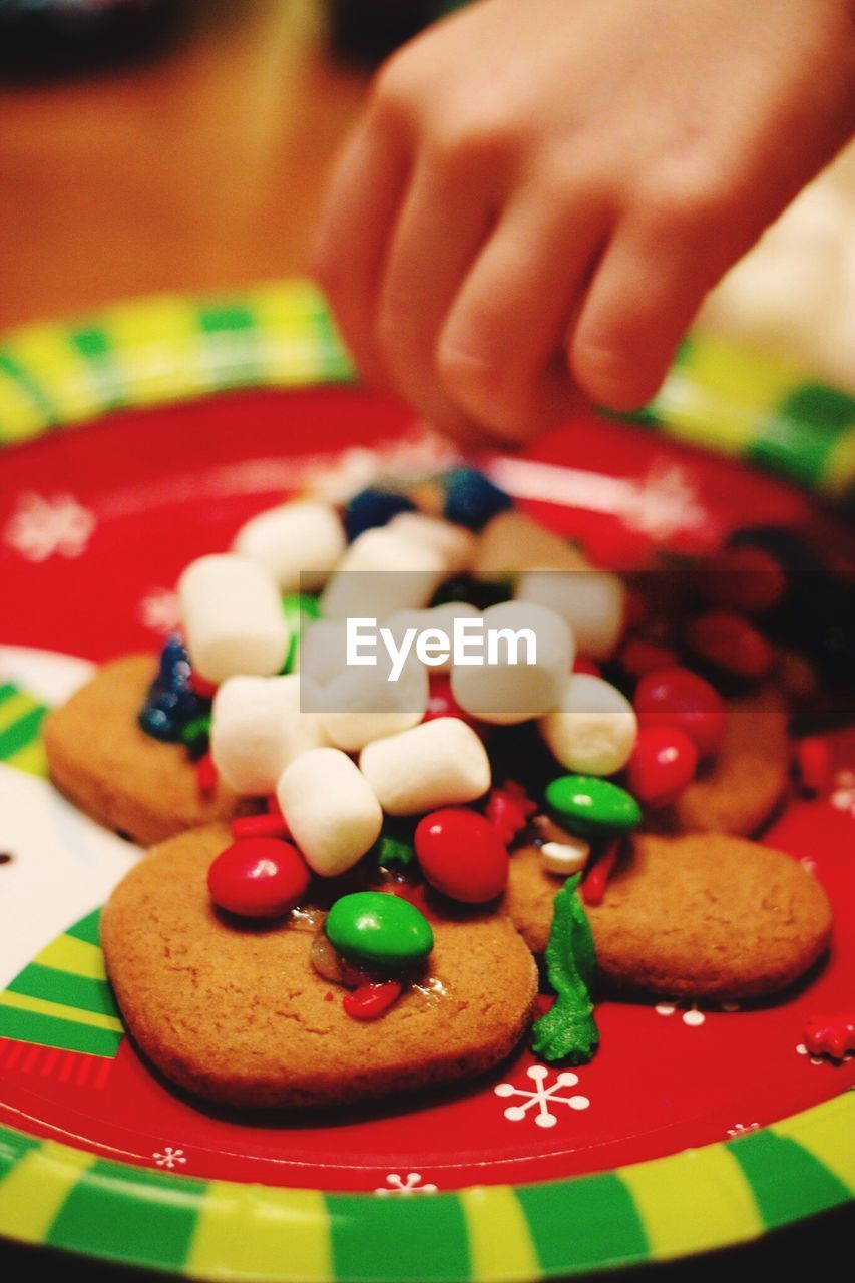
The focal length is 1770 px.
Say the depth of the spot at <104, 518>. Tell me briefly.
The spot at <104, 518> sits 0.278 m from the camera.
Work out how far the green candy at <379, 930> is from the camera's viewpoint. Use a full sentence.
Relative to the camera, the green candy at <379, 930> sits at a depth of 0.186 m.
How far is the mini marshmallow at <233, 617> from me, looking through this camera? Use a full sentence.
The camera is separated from the mini marshmallow at <233, 617> by 0.214 m.
Estimate the distance from the camera to the spot at <407, 870>. Use a full sentence.
The distance from the camera to the spot at <407, 870> is 0.201 m.
Check: the red candy at <462, 855> nearer than 0.45 m to camera? (Y/N)
Y.
